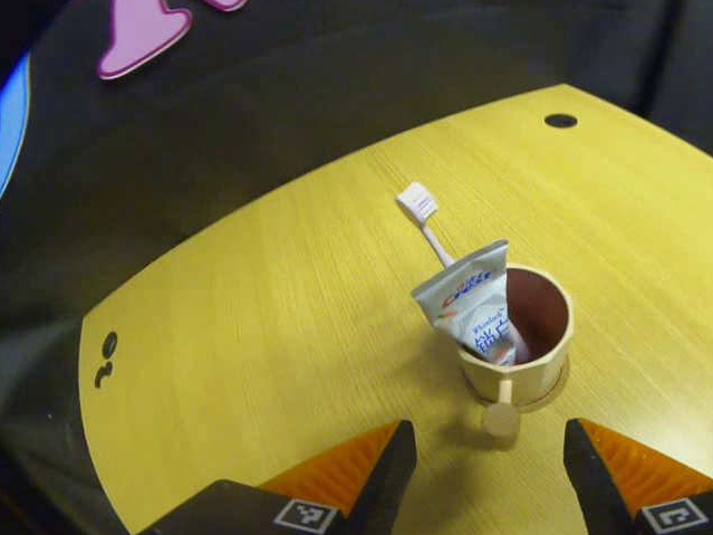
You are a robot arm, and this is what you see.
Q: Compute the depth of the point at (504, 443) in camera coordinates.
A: ~230 mm
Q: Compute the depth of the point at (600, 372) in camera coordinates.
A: ~230 mm
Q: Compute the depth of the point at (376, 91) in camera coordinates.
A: ~440 mm
